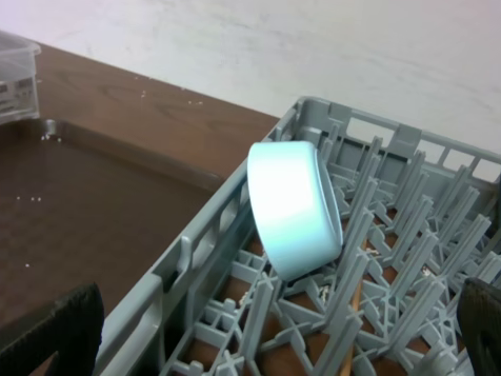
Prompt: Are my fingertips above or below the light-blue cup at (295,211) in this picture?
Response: below

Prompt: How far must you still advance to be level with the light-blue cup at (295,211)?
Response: around 136 millimetres

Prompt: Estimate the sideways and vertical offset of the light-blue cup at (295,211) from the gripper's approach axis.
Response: 7 millimetres to the right / 44 millimetres down

